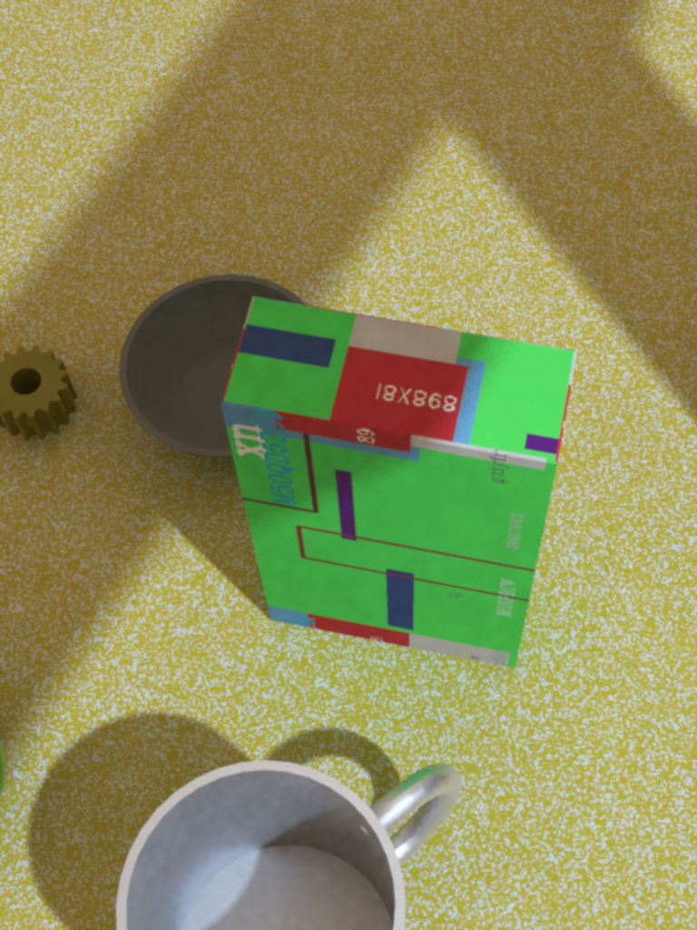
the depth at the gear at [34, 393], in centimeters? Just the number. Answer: 61.5
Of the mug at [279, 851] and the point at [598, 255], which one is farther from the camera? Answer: point at [598, 255]
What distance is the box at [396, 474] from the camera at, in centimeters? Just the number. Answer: 44.3
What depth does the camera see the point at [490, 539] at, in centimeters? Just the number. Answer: 47.0
